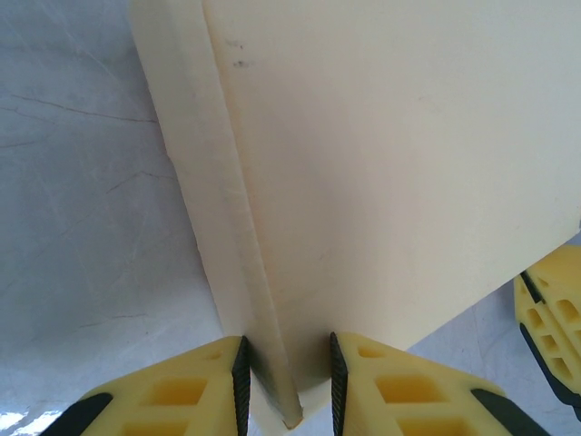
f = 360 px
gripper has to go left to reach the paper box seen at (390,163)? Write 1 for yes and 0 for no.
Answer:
0
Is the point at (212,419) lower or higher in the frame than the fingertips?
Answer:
lower
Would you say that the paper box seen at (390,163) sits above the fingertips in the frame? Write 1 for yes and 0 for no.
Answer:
1
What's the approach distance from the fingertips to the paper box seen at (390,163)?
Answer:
approx. 1.8 centimeters
